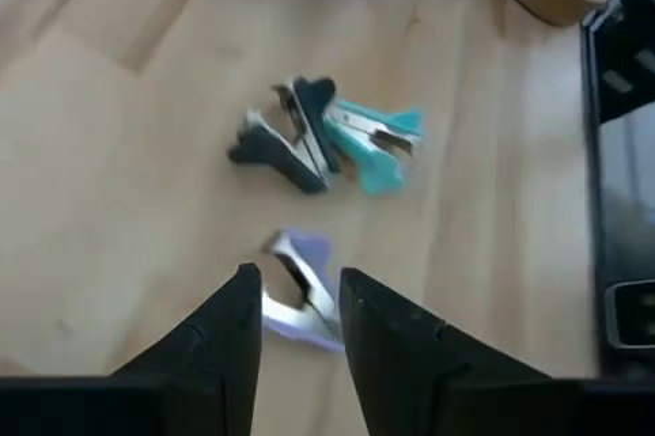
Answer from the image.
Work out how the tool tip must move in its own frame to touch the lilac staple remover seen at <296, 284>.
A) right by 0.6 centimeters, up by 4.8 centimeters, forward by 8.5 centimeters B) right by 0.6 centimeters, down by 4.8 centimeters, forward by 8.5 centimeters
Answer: B
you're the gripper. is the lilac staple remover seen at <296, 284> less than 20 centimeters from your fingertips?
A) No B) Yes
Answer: B
